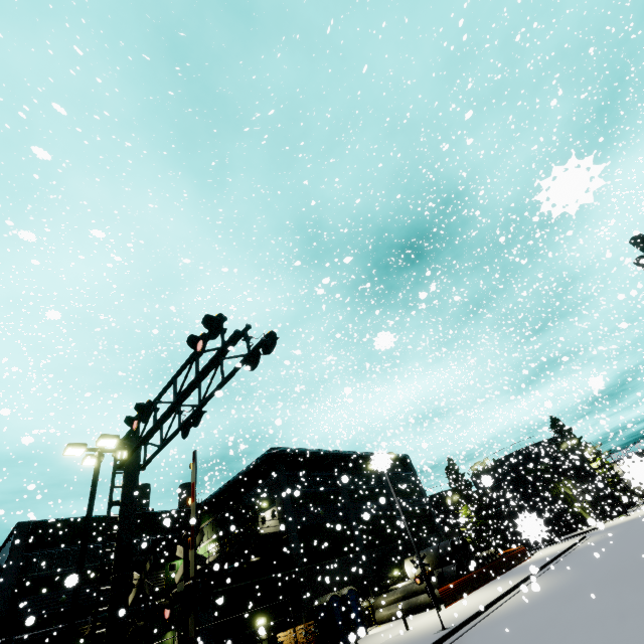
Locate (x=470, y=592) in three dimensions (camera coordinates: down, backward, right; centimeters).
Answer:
(1976, -2355, 1085)

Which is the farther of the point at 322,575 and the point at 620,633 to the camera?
the point at 322,575

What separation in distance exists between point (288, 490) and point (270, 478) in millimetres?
21219

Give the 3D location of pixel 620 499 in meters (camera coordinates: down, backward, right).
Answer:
(31.30, -56.75, 52.58)

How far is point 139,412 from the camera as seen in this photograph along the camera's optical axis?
32.0 ft

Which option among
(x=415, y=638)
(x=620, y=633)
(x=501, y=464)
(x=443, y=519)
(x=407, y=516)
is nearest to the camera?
(x=620, y=633)

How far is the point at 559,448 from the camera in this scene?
173ft

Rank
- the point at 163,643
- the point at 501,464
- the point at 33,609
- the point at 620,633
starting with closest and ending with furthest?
1. the point at 620,633
2. the point at 163,643
3. the point at 33,609
4. the point at 501,464

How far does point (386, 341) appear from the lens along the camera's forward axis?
242 cm

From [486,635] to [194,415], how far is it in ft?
46.8

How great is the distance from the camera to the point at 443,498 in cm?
6247

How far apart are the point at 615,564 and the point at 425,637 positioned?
10.9 m

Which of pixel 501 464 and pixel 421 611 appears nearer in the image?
pixel 421 611

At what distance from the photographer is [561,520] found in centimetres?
4706

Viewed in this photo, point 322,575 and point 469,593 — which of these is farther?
point 322,575

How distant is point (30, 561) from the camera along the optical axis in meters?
27.5

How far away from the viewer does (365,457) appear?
37969 mm

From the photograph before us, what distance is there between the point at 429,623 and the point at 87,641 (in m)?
28.6

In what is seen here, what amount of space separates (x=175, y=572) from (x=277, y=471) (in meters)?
14.5

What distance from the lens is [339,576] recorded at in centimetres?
2775

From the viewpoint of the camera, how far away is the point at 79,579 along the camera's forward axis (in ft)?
35.8

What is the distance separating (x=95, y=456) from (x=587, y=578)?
2404cm

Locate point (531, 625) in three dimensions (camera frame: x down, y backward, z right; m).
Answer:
(11.07, -11.75, 7.66)
